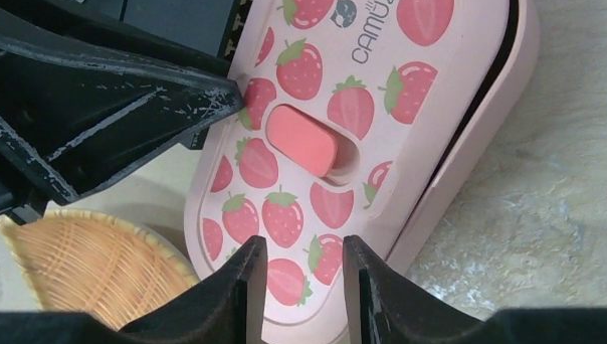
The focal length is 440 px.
(1) depth of the spot at x=563, y=113
Measure in cm. Tell me briefly.
Solution: It's 16.9cm away.
(2) depth from camera for the spot at x=114, y=220
Measure in cm. Tell me briefly.
Solution: Approximately 29.2cm.
(3) Estimate, in the real 3D scene, the distance from the spot at x=435, y=28 to the spot at x=114, y=220. Measure in cm. Tell me briefly.
Solution: My estimate is 23.9cm.
